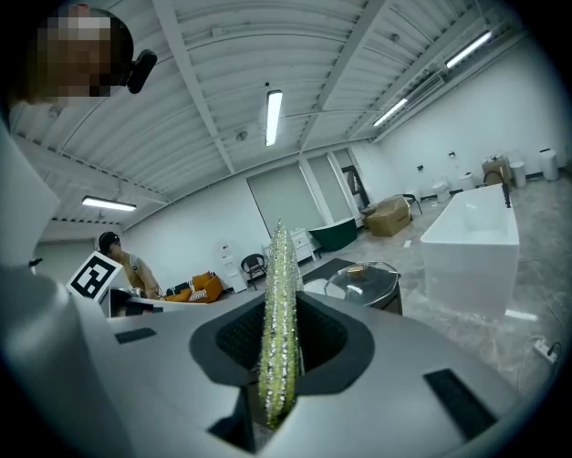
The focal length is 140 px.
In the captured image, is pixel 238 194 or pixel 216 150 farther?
pixel 238 194

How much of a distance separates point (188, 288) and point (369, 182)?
6.105 m

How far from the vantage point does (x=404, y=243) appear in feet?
6.181

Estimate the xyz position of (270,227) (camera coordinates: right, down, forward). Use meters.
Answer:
(-0.409, -0.036, 3.570)

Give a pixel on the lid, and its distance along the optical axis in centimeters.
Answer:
(363, 279), 51.4 centimeters

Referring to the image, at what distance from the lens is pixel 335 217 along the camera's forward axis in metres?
3.843

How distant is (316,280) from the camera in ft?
2.399

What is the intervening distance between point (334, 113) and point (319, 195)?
2.111 meters

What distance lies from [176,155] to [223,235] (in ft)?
6.752

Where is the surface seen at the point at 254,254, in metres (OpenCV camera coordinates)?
(-0.802, 0.635, 3.360)

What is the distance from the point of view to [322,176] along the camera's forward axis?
3.864 metres

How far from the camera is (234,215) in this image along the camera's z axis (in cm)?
332.9

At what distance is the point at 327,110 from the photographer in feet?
6.532

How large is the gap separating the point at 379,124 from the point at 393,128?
0.517 m

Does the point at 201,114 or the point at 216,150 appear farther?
the point at 216,150

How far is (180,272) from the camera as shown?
2.939 m

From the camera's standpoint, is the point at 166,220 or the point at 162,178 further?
the point at 166,220

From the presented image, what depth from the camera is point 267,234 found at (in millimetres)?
3488

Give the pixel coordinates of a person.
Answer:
[119,260]
